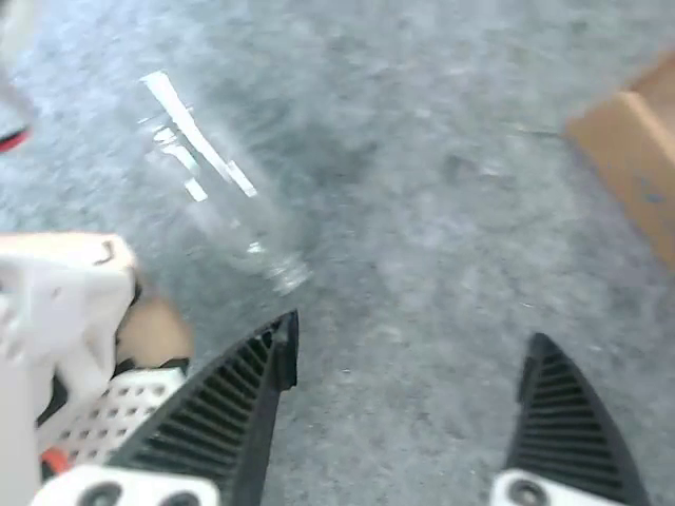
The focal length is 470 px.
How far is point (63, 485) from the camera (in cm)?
7.1
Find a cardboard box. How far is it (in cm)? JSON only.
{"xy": [624, 134], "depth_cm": 20.0}
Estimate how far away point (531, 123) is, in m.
0.239
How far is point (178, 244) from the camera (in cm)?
24.1
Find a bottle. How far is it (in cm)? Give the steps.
Location: (230, 200)
Edges: (137, 84), (300, 284)
Size in the image = sqrt((300 - 137)^2 + (284 - 84)^2) = 258 px
Real size ≈ 13.3 cm
Depth = focal length * real size / size in the image = 470 * 13.3 / 258 = 24.2 cm
